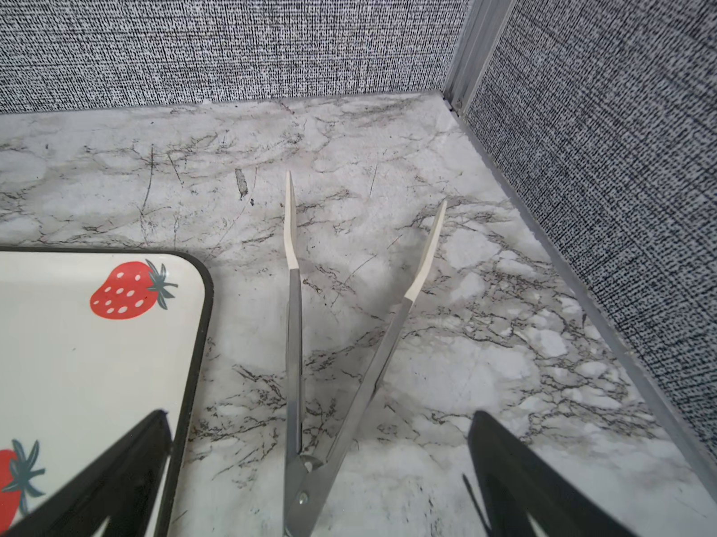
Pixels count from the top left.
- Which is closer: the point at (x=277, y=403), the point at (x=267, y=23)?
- The point at (x=277, y=403)
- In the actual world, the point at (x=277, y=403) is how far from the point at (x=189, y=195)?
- Roughly 21.4 cm
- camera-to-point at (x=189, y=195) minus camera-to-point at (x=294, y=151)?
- Roughly -5.8 cm
